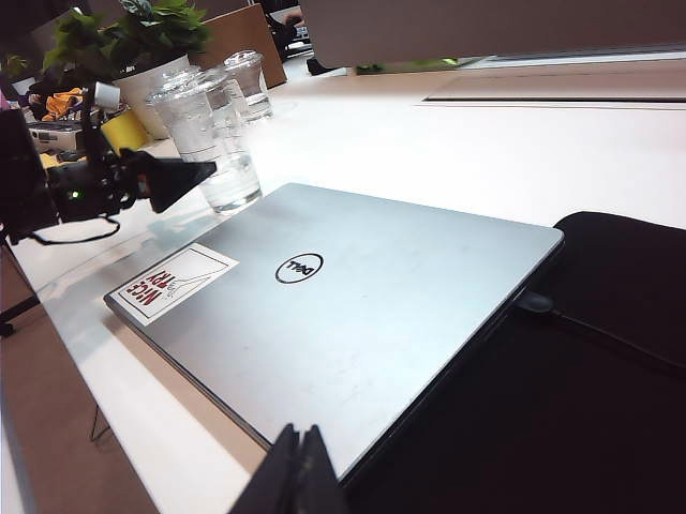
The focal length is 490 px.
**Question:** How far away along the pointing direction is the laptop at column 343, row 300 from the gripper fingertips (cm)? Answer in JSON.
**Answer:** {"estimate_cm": 21.3}

